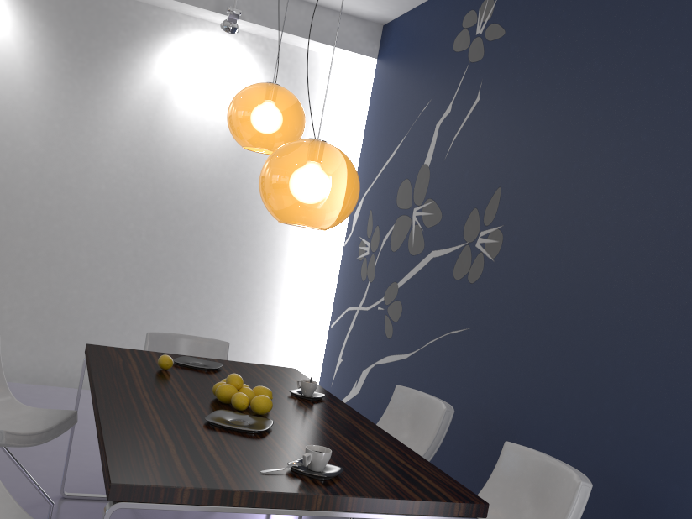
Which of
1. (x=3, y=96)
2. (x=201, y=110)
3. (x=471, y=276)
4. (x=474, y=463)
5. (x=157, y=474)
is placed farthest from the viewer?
(x=201, y=110)

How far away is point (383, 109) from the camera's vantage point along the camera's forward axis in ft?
20.3

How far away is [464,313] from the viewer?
4.45m

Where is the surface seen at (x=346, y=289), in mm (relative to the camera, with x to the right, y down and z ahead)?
(4, 251, 6284)

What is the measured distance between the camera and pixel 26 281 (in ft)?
19.4

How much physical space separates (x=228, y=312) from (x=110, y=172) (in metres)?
1.53

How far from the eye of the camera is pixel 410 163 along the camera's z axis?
5.52 metres

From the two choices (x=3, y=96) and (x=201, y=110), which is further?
(x=201, y=110)

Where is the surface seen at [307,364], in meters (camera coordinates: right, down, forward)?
(-0.35, 0.95, 6.79)

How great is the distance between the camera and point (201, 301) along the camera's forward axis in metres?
6.41

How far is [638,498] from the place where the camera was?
299cm

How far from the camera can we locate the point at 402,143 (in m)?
5.71

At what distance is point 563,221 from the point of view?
3.72 m

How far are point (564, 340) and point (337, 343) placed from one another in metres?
2.95

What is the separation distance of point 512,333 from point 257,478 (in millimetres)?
2178

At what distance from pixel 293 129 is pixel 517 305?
1559 mm

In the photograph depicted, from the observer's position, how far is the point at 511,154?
14.0ft

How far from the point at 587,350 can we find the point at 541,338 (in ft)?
1.16

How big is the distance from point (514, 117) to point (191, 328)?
342 cm

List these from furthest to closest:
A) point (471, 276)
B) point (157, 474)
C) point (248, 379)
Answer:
point (471, 276) → point (248, 379) → point (157, 474)

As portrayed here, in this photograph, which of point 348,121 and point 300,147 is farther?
point 348,121

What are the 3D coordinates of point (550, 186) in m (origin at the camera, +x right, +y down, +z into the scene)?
(1.06, -0.38, 3.87)

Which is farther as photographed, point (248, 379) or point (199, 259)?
point (199, 259)
